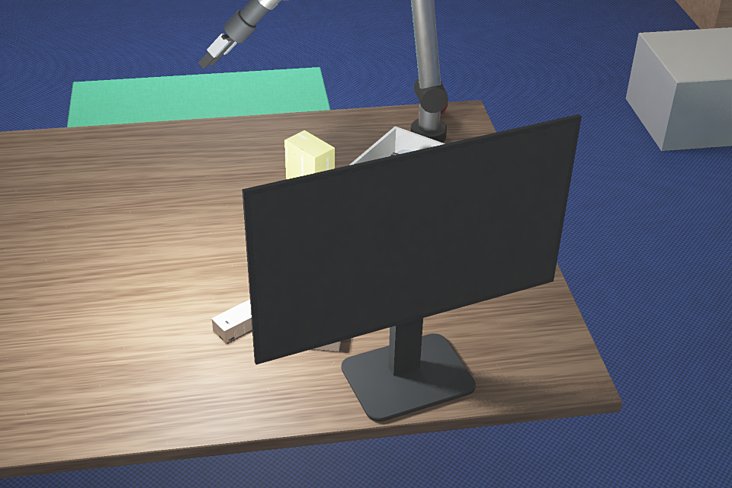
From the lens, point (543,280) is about 1.93 m away.
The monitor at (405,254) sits 1.75 m from the camera.
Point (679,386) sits 3.06 m from the camera.
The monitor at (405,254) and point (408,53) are 3.02 m apart.
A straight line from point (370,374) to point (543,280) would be 0.37 m long.
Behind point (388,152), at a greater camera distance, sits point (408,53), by 2.13 m.
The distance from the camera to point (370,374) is 1.94 m.
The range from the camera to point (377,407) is 1.88 m.
